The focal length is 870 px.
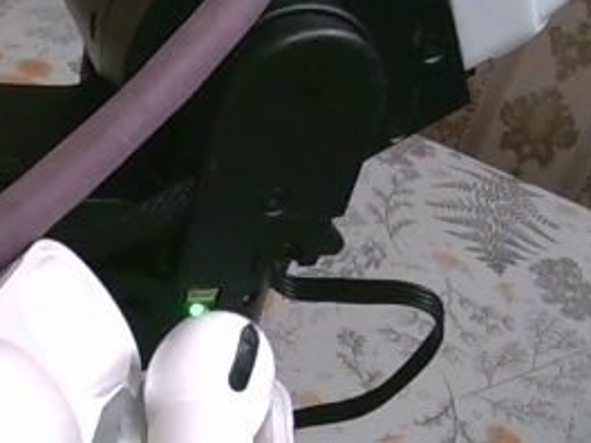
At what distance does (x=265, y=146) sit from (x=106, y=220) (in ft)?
0.115

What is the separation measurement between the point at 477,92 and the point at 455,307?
0.972 ft

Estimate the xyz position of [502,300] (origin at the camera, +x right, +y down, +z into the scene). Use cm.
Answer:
(13.4, 5.3, 59.5)

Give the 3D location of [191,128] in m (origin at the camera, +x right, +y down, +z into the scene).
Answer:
(-0.019, -0.016, 0.155)

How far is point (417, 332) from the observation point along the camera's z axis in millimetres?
541

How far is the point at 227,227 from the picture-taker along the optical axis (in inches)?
6.61

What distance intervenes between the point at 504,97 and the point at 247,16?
2.303 ft

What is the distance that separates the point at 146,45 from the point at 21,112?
58mm

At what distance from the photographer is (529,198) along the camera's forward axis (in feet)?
2.386

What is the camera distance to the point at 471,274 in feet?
2.008

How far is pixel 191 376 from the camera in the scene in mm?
96

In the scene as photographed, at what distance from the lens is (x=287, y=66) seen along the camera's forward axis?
0.150m

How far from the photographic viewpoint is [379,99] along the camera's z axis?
16.2 cm

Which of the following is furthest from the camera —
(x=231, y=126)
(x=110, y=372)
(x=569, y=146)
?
(x=569, y=146)

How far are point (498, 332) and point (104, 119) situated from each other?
482 millimetres

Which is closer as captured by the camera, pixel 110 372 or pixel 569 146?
pixel 110 372

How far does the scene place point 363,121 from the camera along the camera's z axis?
0.535 feet

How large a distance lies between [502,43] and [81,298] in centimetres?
11.3

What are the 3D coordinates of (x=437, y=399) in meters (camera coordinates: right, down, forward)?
(0.078, 0.099, 0.494)

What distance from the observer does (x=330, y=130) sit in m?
0.161

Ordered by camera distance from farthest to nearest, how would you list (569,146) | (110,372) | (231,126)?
(569,146) > (231,126) > (110,372)

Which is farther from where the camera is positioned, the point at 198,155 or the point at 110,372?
the point at 198,155
